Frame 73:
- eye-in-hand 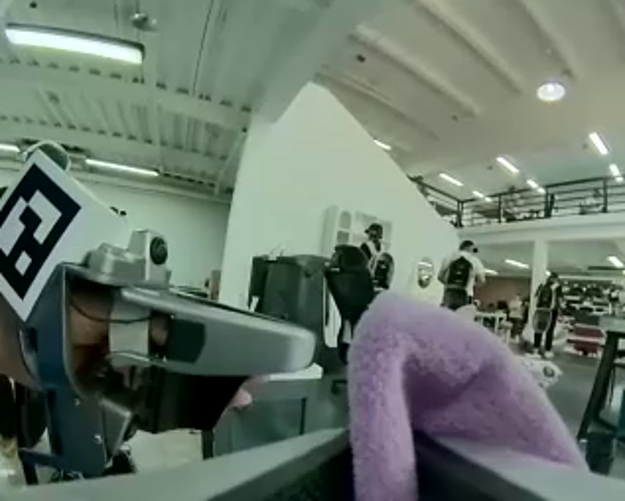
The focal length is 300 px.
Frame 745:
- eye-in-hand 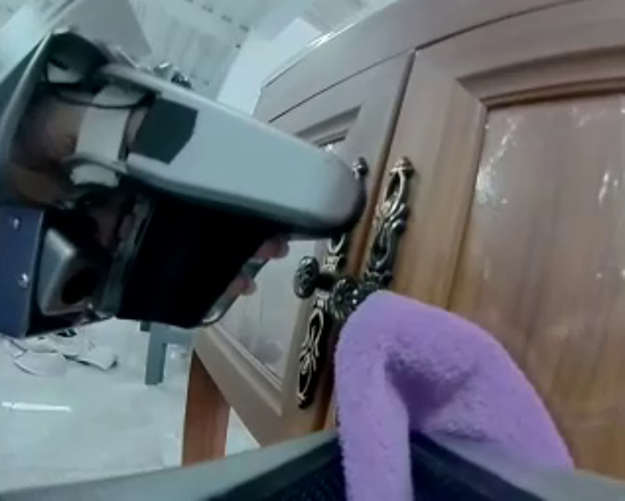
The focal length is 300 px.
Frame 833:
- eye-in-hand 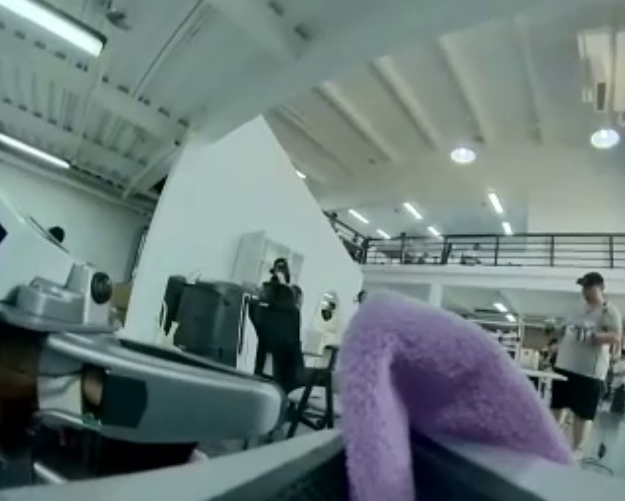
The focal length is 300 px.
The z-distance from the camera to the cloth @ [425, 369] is 0.08 meters.
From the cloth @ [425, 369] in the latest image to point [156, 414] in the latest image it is 0.11 meters.
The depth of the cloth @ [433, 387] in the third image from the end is 0.08 meters.
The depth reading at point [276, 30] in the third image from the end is 2.13 meters.
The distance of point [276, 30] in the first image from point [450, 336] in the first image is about 2.71 meters.
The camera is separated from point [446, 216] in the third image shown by 6.70 meters.
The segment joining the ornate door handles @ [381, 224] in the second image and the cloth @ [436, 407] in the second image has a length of 0.09 meters.
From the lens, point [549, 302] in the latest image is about 4.99 meters away.
